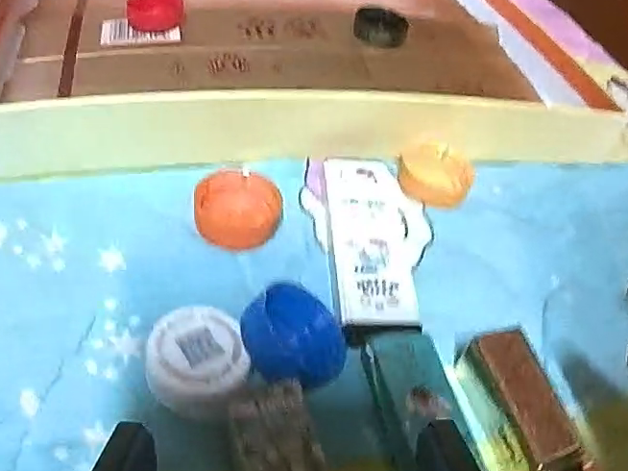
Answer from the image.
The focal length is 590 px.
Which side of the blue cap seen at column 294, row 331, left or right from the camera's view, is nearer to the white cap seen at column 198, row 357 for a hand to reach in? left
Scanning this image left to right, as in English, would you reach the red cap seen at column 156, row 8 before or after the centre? before
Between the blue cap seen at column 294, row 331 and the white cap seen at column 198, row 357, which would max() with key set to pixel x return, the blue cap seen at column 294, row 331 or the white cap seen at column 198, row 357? the blue cap
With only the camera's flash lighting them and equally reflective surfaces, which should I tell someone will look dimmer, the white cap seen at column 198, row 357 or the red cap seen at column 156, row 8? the red cap
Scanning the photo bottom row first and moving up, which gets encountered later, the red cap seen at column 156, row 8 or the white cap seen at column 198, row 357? the red cap
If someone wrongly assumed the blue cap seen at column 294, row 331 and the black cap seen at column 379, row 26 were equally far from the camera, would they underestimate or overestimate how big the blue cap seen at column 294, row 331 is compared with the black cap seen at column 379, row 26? overestimate
